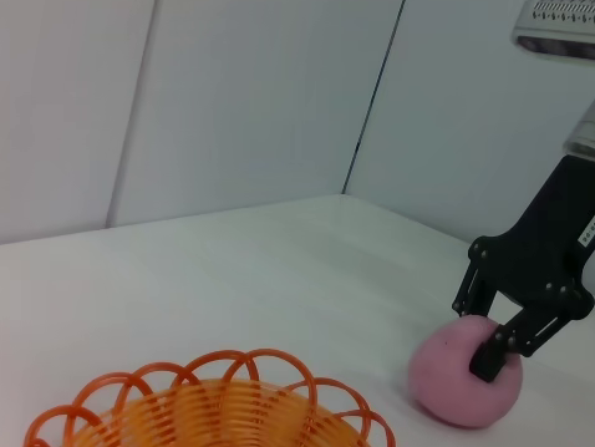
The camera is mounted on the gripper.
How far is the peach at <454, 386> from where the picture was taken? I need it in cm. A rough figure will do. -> 43 centimeters.
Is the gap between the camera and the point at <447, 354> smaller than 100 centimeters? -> Yes.
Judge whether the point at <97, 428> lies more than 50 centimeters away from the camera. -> No.
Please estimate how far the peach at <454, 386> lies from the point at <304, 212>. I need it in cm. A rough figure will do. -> 40 centimeters.
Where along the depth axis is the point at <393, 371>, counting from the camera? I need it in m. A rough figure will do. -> 0.50 meters.
